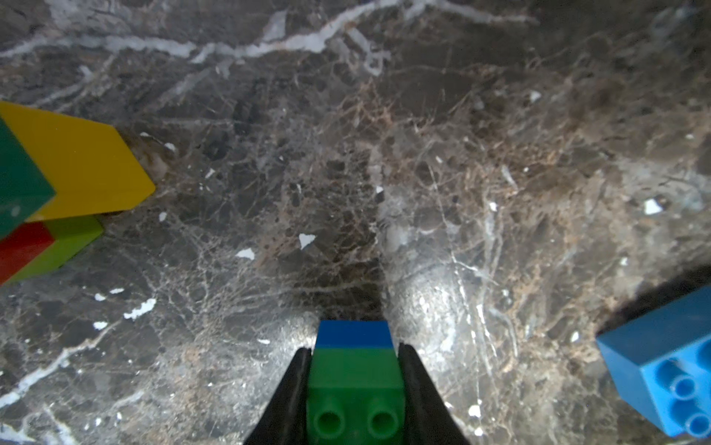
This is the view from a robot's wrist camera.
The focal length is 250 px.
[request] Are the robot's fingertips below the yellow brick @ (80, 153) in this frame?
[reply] yes
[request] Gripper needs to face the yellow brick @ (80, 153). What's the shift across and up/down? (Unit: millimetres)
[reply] left: 96 mm / up: 66 mm
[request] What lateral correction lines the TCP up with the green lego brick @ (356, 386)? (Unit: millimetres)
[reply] right: 2 mm
